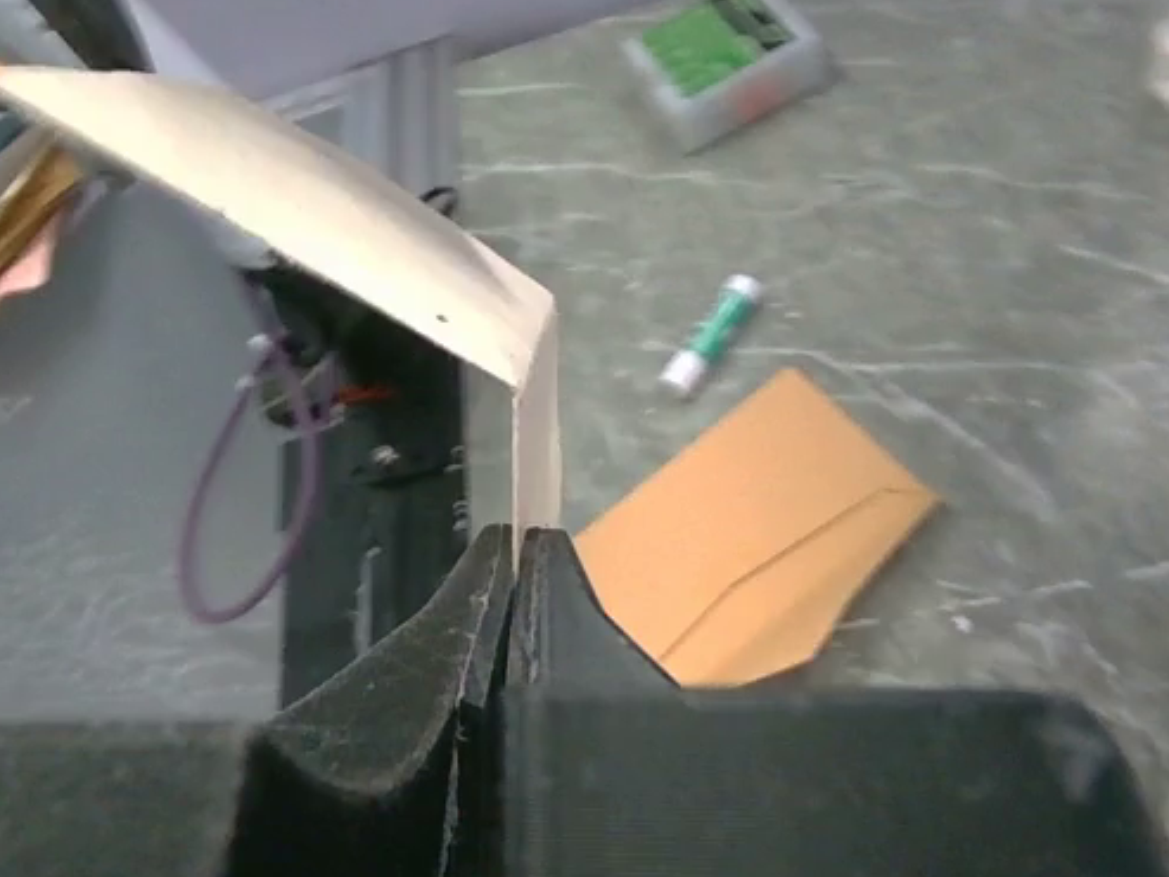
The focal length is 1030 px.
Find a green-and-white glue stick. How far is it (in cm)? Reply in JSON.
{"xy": [738, 297], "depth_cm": 61.4}
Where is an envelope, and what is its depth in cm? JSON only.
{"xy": [733, 555], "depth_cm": 55.5}
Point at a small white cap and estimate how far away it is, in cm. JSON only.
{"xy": [684, 373], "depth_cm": 60.3}
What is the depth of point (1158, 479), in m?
0.51
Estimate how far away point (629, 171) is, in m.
0.71
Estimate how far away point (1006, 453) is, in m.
0.54
